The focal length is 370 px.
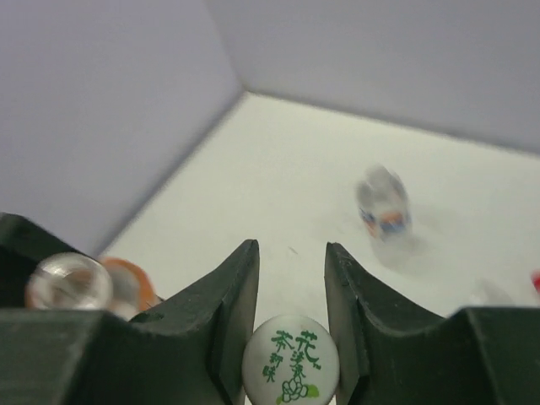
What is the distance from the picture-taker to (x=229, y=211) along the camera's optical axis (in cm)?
79.3

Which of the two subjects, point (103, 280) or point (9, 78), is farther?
point (9, 78)

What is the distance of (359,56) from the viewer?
68.8 centimetres

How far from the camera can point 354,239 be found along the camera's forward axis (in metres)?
0.650

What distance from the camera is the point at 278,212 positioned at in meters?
0.748

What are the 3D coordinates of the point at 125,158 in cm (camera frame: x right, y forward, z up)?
(-30.8, 81.0, 9.5)

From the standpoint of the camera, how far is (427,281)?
0.560 meters

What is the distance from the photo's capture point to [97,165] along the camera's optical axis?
0.768 meters

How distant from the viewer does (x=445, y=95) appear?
2.099 ft

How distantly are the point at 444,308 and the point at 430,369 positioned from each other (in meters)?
0.561

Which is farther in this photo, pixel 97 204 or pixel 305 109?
pixel 305 109

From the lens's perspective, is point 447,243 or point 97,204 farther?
point 97,204

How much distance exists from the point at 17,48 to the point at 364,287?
723 mm

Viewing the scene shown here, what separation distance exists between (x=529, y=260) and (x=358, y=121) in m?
0.453

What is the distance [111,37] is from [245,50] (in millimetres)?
296

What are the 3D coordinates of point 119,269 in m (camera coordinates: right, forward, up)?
(-0.085, 0.215, -0.038)

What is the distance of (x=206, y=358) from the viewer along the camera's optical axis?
0.216ft

